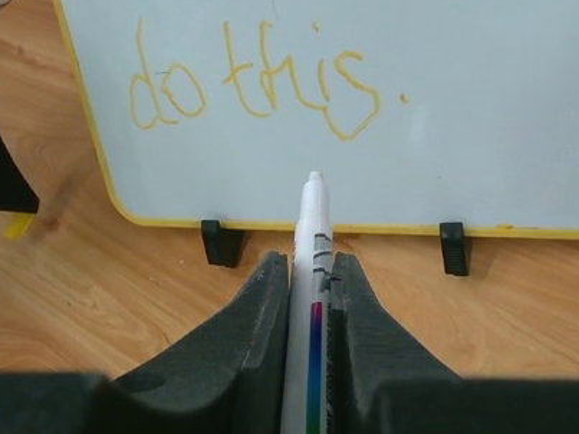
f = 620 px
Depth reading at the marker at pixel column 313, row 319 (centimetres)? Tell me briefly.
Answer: Somewhere near 10.9 cm.
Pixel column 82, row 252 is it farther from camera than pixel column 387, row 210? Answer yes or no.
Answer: Yes
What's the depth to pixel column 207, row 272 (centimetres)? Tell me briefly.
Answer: It's roughly 44.3 cm from the lens.
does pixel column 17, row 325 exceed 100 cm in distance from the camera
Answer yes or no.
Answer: No
